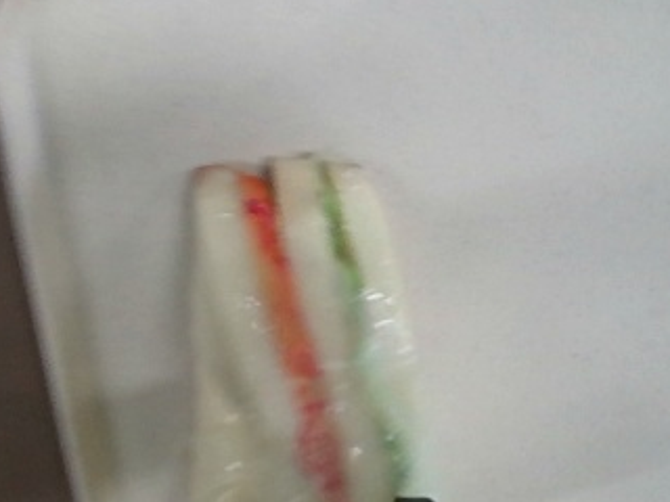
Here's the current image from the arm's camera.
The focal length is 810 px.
How far is the spot at pixel (53,371) from the sandwich @ (298,429)? Roughly is fine. Tell me briefly.
approx 8cm
the depth at the sandwich @ (298,429)? Roughly is fine. Tell me briefly.
The camera is 25cm from the sandwich @ (298,429).
Judging from the image, how far is the spot at pixel (392,124) from the spot at pixel (70,306)? Roughly is fine. Tell me briefly.
Roughly 11cm.
What distance is there between the spot at pixel (371,314) and the spot at pixel (325,256)? Roughly is fine. Tell me briefly.
Approximately 3cm.
What's the camera depth reading for the spot at pixel (53,371)? Roughly is fine. Tell me briefly.
Depth: 24cm.
